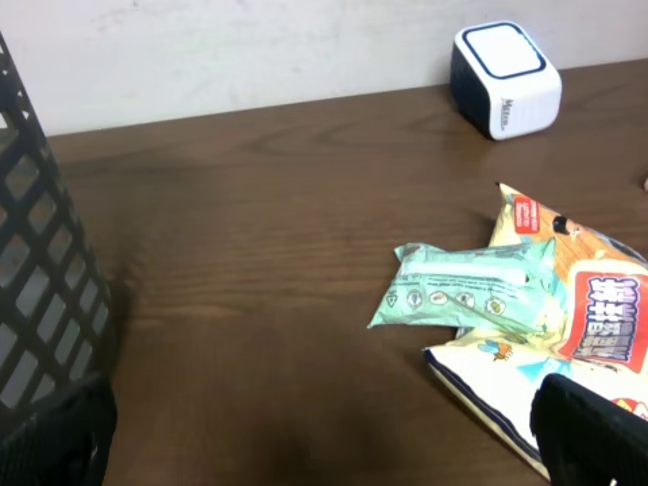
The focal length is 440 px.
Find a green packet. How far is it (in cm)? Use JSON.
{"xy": [483, 288], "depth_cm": 28.4}
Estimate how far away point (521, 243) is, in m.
0.30
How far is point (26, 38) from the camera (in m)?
0.52
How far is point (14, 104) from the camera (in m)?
0.20
